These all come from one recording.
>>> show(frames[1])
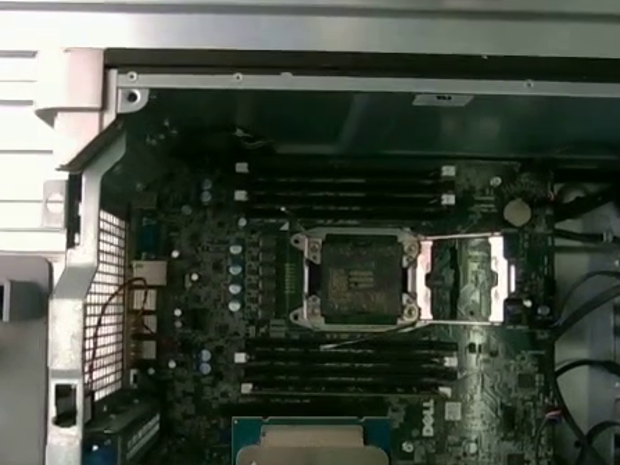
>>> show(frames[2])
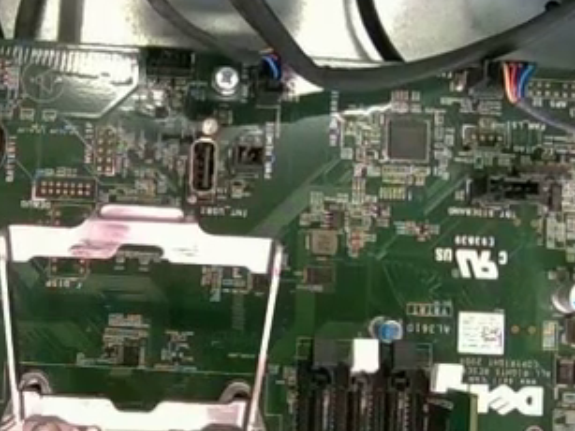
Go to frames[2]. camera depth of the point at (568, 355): 218 mm
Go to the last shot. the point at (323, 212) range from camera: 211 mm
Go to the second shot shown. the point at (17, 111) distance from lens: 198 mm
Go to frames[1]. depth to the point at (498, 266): 368 mm
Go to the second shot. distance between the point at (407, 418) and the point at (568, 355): 51 mm
